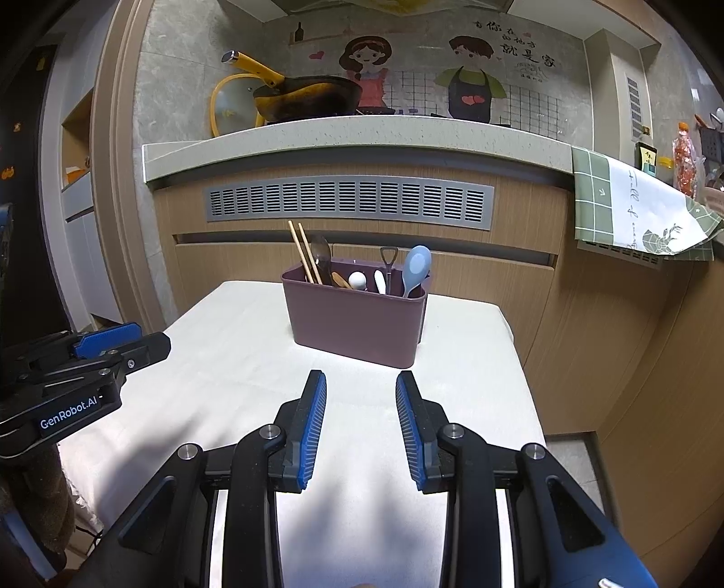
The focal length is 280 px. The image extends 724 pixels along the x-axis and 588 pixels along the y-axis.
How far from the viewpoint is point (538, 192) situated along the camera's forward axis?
1.278ft

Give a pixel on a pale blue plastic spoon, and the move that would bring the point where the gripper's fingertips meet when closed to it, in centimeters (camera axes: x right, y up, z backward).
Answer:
(416, 269), offset (6.8, 8.3, -21.4)

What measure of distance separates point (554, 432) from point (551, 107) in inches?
45.01

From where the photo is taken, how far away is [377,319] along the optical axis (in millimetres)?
327

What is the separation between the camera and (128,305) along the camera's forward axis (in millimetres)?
571

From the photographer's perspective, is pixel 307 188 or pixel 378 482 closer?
pixel 378 482

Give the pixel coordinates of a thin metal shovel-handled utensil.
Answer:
[388,264]

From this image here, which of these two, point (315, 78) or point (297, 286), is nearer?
point (297, 286)

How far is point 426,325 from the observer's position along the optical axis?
1.433ft

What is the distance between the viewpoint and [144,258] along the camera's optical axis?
553mm

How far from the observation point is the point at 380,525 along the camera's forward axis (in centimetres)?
17.7

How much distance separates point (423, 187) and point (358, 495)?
45.1cm

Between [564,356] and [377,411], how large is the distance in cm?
51.0

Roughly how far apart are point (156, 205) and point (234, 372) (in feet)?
1.833

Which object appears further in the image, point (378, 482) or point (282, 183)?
point (282, 183)

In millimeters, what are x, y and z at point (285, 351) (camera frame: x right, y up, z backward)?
(-106, -64, -384)

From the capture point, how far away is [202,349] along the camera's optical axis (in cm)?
38.2

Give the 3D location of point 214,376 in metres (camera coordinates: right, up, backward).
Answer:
(-0.197, -0.094, -0.332)

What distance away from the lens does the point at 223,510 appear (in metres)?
0.177
